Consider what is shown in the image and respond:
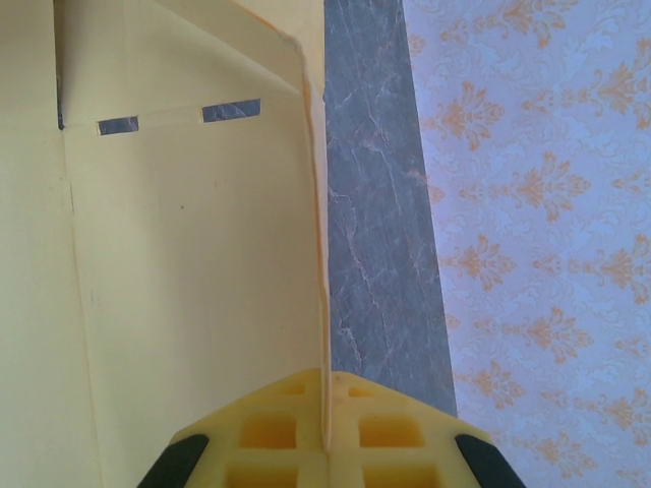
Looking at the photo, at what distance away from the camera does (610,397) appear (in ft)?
1.195

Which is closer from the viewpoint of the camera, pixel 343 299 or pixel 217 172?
pixel 217 172

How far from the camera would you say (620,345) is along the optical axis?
1.131 feet

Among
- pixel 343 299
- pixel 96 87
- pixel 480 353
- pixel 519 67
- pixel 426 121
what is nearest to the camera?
pixel 96 87

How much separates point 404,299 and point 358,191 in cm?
11.0

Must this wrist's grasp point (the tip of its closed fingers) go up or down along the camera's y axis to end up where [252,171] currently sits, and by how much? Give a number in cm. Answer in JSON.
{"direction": "up", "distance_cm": 6.3}

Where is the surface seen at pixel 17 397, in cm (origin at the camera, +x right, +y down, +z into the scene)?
(-10.4, 5.2, 13.2)

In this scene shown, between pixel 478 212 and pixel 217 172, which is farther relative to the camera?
pixel 478 212

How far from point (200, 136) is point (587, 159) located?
30.2cm

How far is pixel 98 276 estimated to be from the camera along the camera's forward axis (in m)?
0.147

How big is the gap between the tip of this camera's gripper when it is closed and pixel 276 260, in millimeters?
79

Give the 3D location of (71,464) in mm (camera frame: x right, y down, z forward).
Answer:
(-94, 81, 143)

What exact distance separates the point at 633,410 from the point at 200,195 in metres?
0.418

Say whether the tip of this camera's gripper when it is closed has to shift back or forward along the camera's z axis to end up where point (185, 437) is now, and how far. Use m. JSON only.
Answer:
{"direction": "back", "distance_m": 0.030}

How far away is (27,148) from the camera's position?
0.131m

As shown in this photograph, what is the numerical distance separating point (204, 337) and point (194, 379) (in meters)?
0.017

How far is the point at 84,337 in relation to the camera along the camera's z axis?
0.146 metres

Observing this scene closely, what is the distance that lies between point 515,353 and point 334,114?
0.309 m

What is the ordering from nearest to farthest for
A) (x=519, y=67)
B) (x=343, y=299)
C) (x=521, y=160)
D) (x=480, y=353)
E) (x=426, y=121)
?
(x=343, y=299), (x=519, y=67), (x=521, y=160), (x=426, y=121), (x=480, y=353)

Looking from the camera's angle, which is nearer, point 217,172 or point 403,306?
point 217,172

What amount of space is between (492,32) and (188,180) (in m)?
0.294

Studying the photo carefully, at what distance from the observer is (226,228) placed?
0.160 m

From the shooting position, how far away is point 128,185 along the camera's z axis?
0.150 m

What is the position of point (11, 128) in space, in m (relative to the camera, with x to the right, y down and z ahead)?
(-0.103, -0.036, 0.128)

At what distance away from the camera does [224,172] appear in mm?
159

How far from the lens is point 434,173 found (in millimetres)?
393

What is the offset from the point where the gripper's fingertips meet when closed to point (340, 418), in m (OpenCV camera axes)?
(0.001, -0.004, -0.025)
